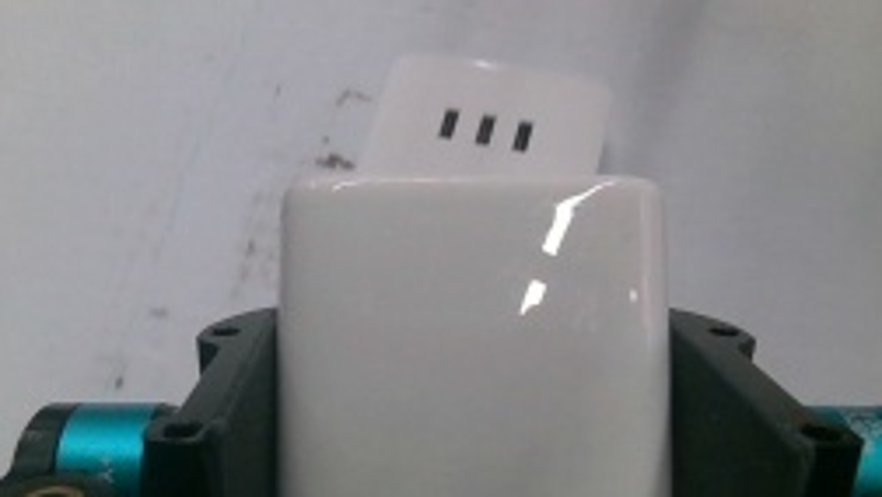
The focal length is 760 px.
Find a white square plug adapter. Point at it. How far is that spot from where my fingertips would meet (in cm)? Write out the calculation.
Where the fingertips would meet: at (464, 411), depth ≈ 11.4 cm
White square plug adapter: at (474, 281), depth ≈ 9.5 cm
Ahead = object depth − fingertip depth = 9.5 − 11.4 = -1.9 cm
Right of the fingertips ≈ 0.0 cm
Down from the fingertips ≈ -1.7 cm
Total distance = √(ahead² + right² + down²) = √((-1.9)² + 0.0² + (-1.7)²) = 2.5 cm
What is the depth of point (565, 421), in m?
0.093
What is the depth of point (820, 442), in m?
0.073
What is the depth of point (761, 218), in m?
0.295
